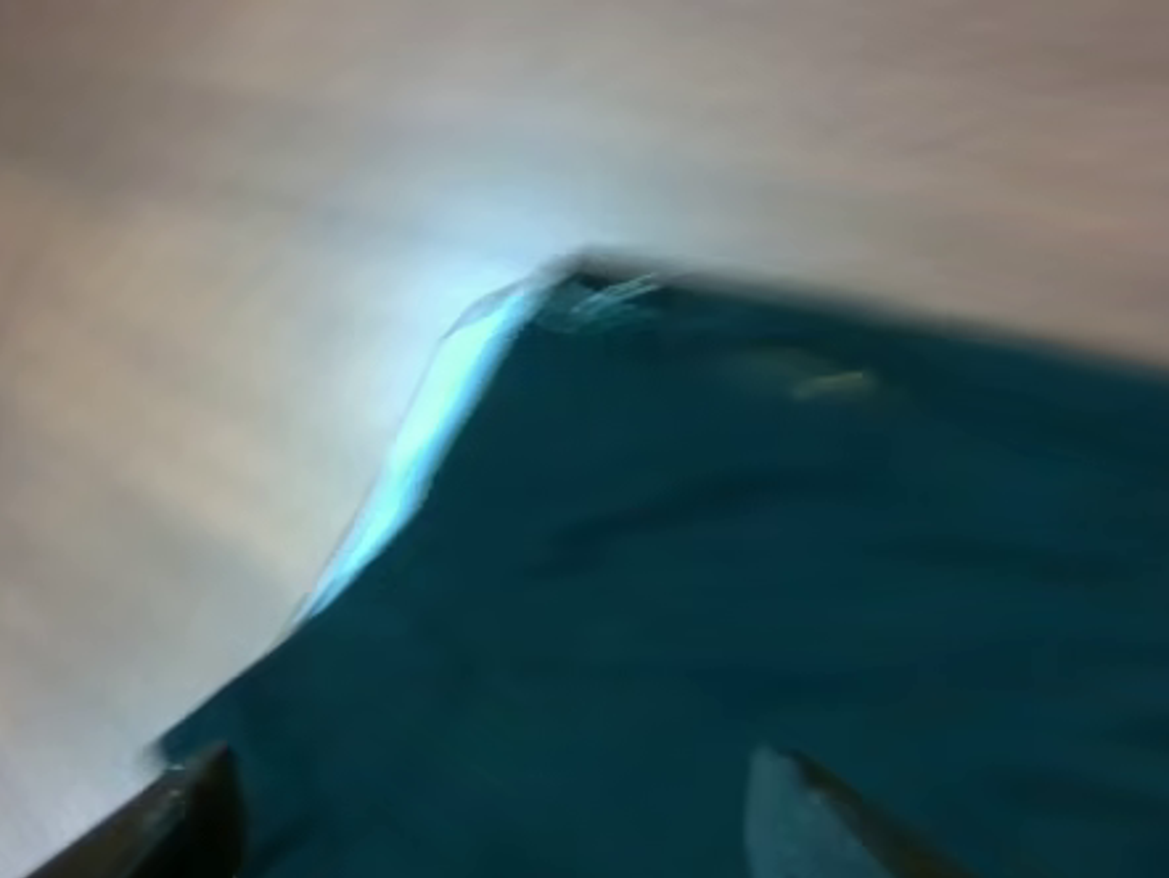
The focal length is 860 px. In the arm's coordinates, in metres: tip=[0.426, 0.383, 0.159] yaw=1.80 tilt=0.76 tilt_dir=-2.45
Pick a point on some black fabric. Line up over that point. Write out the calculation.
Black fabric: pixel (961, 564)
Spot straight below the gripper: (743, 722)
Offset right in the image: about 0.060 m
Offset up in the image: about 0.041 m
Image right, in the arm's axes = (cos(yaw), sin(yaw)) = (cos(1.80), sin(1.80)) = (-0.227, 0.974)
Image up, in the arm's axes = (-sin(yaw), cos(yaw)) = (-0.974, -0.227)
Move = offset right * image right + offset up * image up = 0.060 * (-0.227, 0.974) + 0.041 * (-0.974, -0.227) = (-0.054, 0.049) m
Goal = tip + move = (0.426, 0.383) + (-0.054, 0.049) = (0.372, 0.432) m
Distance to move = sqrt((-0.054)^2 + 0.049^2) = 0.073 m
Already lined up (within 0.02 m)? 0.073 >= 0.02, so no
